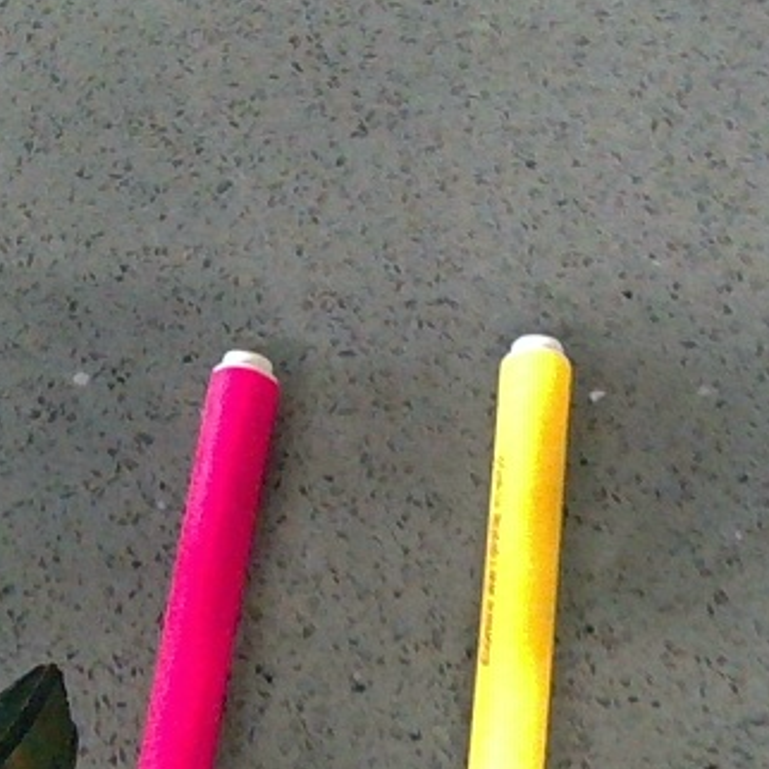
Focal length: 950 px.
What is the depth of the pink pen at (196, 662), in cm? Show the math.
Real span ≈ 1.4 cm
Edges: (159, 656), (227, 668)
Span in the image = √((227 − 159)² + (668 − 656)²) = 69 px
Depth = focal length × real span ÷ span in the image = 950 × 1.4 ÷ 69 = 19.3 cm
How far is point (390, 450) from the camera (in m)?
0.219
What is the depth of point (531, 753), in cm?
18.8
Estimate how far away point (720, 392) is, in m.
0.213
